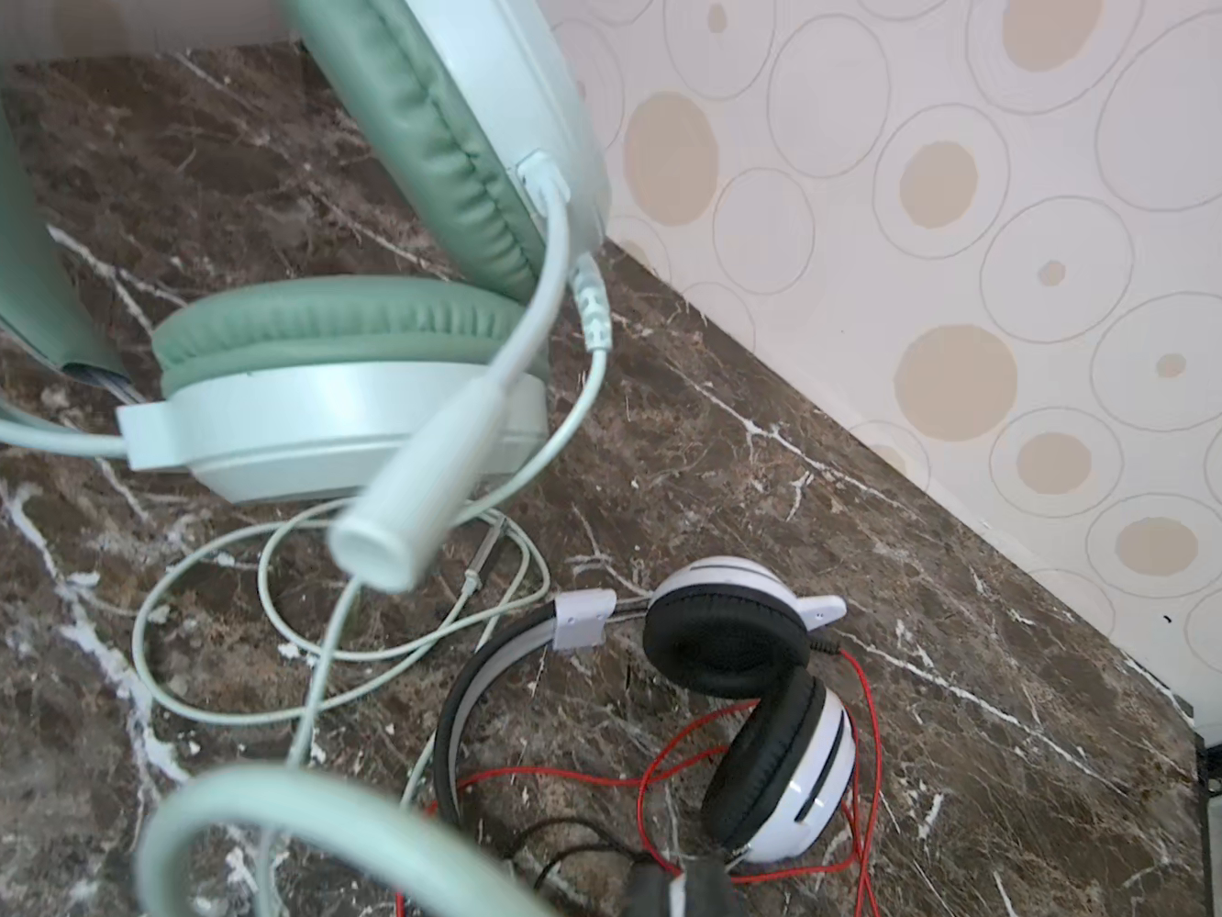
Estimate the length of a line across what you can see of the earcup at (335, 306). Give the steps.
Actual span ≈ 1.8 cm
Opposite edges: (332, 276), (341, 362)
Span in pixels = √((341 - 332)² + (362 - 276)²) = 86 px
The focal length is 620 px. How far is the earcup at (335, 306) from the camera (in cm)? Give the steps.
Distance = focal length · actual span / span in pixels = 620 · 1.8 / 86 = 13.0 cm
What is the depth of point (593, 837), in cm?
33.9
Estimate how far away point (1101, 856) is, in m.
0.463
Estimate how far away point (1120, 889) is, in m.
0.455
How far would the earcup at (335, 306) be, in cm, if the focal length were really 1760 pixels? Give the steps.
Distance = focal length · actual span / span in pixels = 1760 · 1.8 / 86 = 36.8 cm
